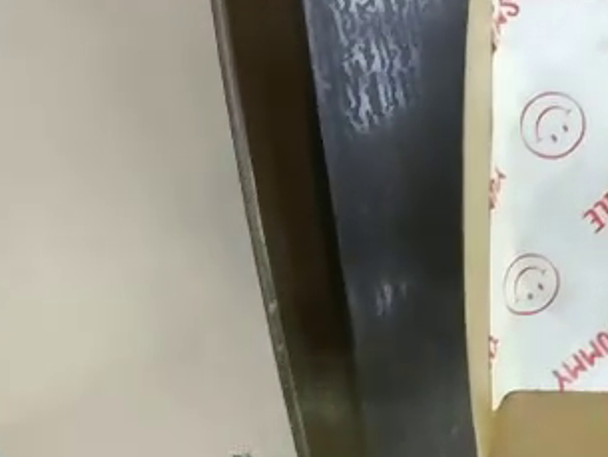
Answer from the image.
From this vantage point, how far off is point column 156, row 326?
472 mm
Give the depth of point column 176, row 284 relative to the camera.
462 mm
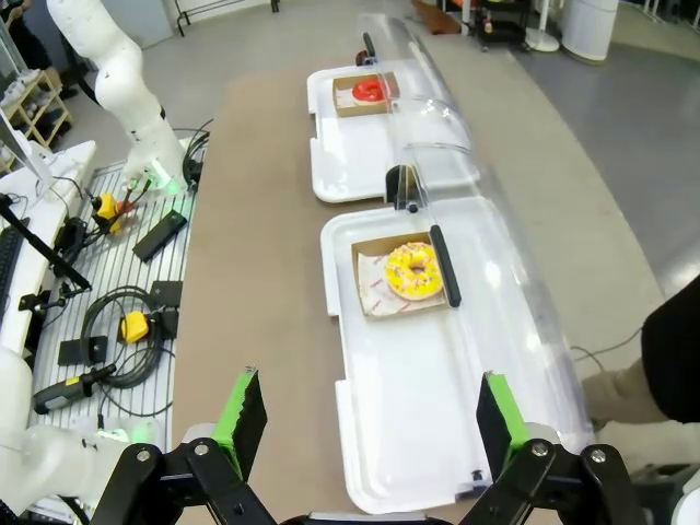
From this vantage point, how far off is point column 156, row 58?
3140 mm
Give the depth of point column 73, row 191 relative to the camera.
979 mm
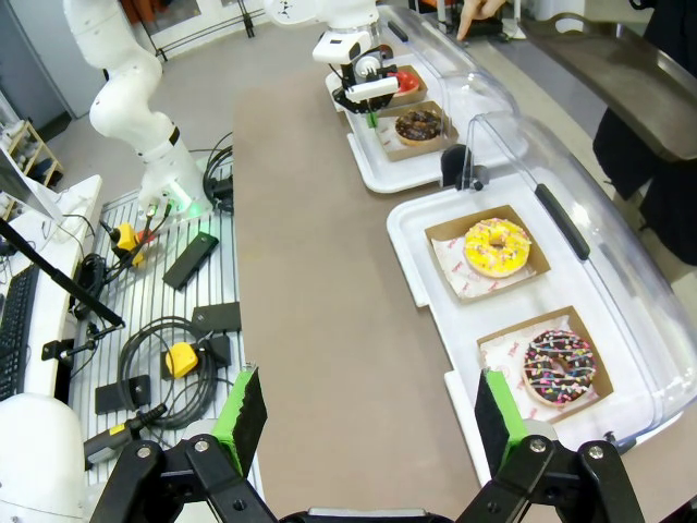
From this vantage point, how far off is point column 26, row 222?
1024 mm
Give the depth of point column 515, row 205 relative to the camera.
596 mm
